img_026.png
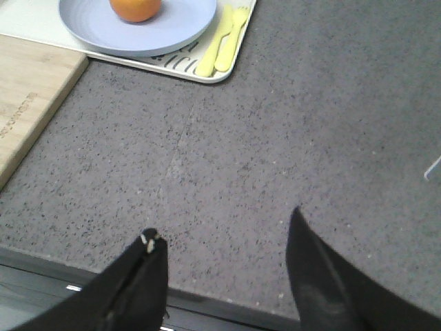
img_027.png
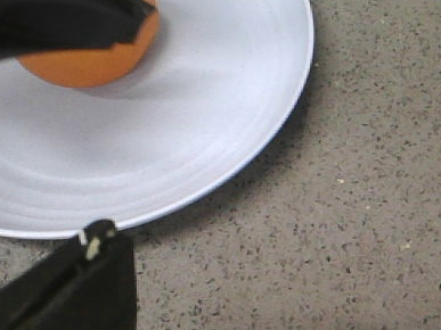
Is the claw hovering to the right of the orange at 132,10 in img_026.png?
yes
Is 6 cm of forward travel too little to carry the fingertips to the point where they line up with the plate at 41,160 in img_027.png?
yes
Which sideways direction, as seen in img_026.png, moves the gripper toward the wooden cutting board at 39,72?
left
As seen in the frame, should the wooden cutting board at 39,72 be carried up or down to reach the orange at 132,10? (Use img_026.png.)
up
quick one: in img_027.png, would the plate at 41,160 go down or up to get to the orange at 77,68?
up
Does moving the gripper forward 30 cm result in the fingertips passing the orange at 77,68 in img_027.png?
yes
